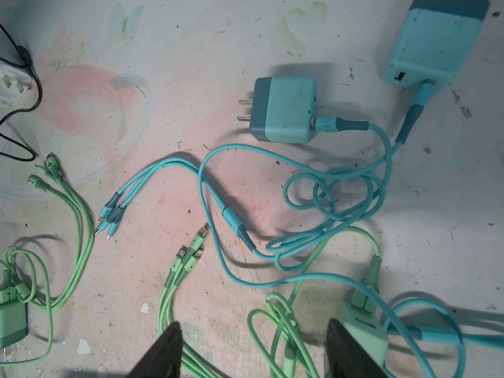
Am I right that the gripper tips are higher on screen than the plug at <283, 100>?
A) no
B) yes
A)
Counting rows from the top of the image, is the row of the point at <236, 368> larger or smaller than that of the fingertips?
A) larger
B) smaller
A)
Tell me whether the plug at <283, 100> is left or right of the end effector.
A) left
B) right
B)
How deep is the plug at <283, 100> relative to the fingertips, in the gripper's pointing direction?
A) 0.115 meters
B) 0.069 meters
A)
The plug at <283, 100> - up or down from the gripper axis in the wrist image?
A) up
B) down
A)
